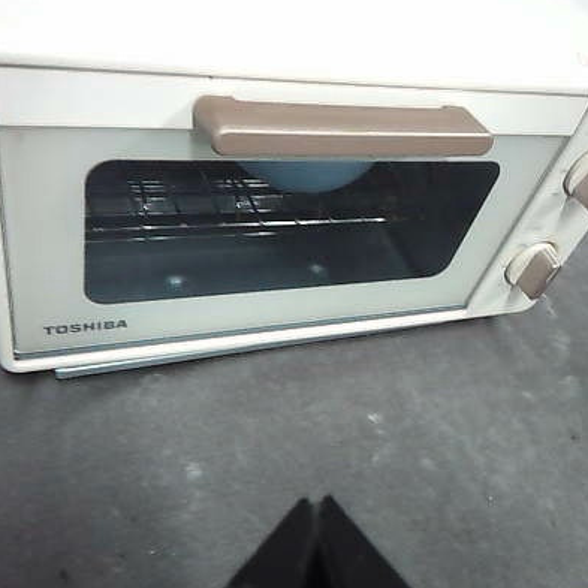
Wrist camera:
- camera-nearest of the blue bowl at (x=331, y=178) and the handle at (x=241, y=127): the handle
